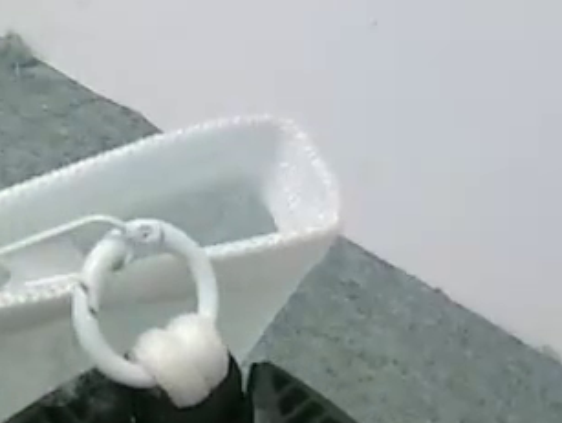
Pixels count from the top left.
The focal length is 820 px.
Depth of point (555, 235) from the viewer? Use centimetres. A rough figure will do. Say it as you would aloud.
forty-nine centimetres
What's the distance to point (83, 15) from the camera position? Use centimetres. A rough figure will do. Say it as you would aloud.
fifty-nine centimetres
Taking 40 centimetres as the threshold, is point (405, 319) beyond it from the camera?
yep
is the camera less than 22 centimetres away from point (531, 119)
nope
Which is more close to camera, point (114, 11) or point (372, 403)?
point (372, 403)
So how far is point (405, 319) from point (531, 119)? Use centimetres. A rough figure will do. Say it as you would aloud.
thirteen centimetres
Tell me the distance from the viewpoint to point (456, 317). Use centimetres. A rough figure will do. Say it as you would aloud.
fifty-two centimetres
